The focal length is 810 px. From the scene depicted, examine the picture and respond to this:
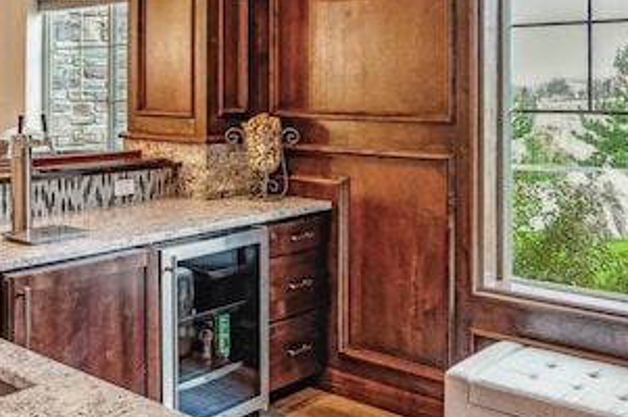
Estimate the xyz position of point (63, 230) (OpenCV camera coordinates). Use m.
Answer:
(-0.97, 0.08, 3.13)

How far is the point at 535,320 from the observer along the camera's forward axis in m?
3.41

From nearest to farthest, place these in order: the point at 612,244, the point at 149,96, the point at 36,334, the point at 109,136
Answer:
the point at 36,334 → the point at 612,244 → the point at 149,96 → the point at 109,136

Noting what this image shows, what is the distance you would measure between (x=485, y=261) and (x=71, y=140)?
4.07m

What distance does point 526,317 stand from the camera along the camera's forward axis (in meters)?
3.43

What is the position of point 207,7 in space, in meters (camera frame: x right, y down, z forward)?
(-0.51, -0.97, 3.81)

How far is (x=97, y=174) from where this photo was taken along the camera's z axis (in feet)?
12.2

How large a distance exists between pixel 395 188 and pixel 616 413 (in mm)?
1402

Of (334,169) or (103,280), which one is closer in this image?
(103,280)

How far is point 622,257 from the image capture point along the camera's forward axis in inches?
133

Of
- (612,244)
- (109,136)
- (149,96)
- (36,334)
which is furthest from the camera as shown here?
(109,136)

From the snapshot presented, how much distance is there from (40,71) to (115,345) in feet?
14.3

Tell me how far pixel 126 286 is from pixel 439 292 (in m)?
1.41

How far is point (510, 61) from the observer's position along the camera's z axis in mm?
3571

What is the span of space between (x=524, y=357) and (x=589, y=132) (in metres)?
0.96

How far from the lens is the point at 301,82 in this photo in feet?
13.3

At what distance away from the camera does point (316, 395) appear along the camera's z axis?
4009 millimetres

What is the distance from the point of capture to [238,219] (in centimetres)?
344

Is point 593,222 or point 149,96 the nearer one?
point 593,222

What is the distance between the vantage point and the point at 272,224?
11.9 ft

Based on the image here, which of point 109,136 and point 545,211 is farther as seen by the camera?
point 109,136

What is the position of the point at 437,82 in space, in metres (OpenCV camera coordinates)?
(0.54, -0.56, 3.59)

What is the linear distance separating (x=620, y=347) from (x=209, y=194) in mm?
1907
